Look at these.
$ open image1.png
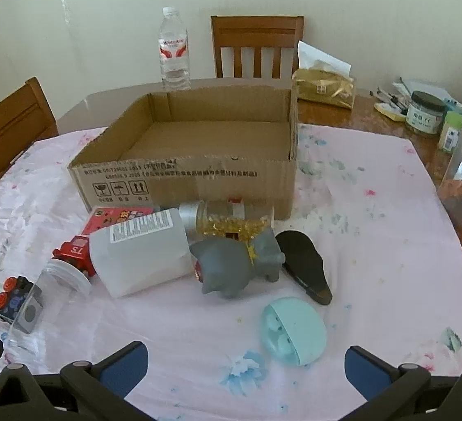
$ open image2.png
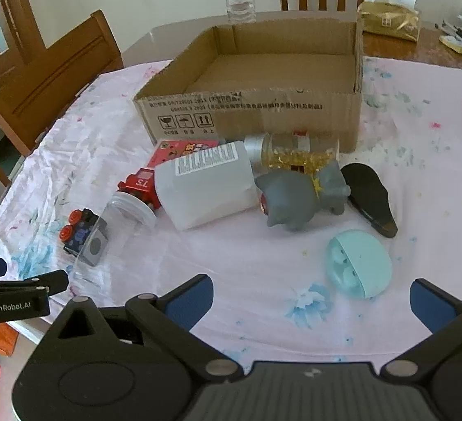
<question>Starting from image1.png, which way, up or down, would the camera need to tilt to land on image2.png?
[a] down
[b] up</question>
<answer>a</answer>
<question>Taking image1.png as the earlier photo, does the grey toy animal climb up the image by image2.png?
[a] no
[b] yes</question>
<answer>b</answer>
